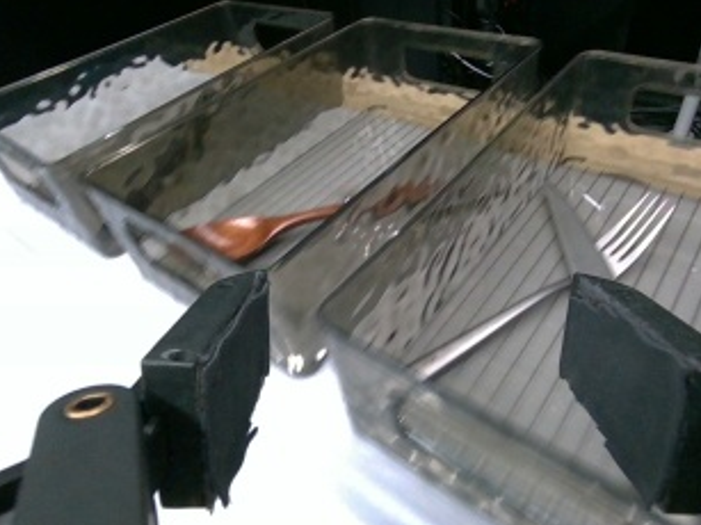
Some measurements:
Compared to the spot at 304,359, how much farther from the lens is the spot at 188,156? Reply in plain English. 8.2 cm behind.
Q: distance between the spot at 188,156 and the knife at 569,236? Reply in plain English. I'd say 24.5 cm.
Distance of the metal fork at 501,318 from the lens? Reply in plain English. Roughly 25.5 cm from the viewpoint.
Okay, the knife at 569,236 versus the spot at 375,167: which one's closer to the camera? Reply in plain English. That's the knife at 569,236.
